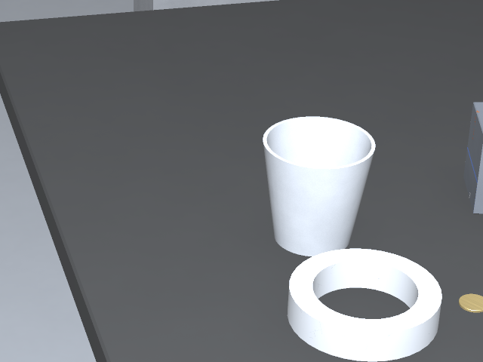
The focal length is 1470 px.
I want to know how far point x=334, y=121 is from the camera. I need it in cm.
About 115.6 centimeters from the camera.

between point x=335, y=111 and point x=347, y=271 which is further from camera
Point x=335, y=111 is the farther one.

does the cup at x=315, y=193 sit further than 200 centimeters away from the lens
No.

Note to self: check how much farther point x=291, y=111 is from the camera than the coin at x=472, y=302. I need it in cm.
Just about 26.8 centimeters.

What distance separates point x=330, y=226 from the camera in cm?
It's roughly 112.2 centimeters from the lens.

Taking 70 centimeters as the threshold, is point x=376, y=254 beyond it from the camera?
Yes.

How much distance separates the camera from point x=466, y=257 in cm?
Depth: 114.6 centimeters.

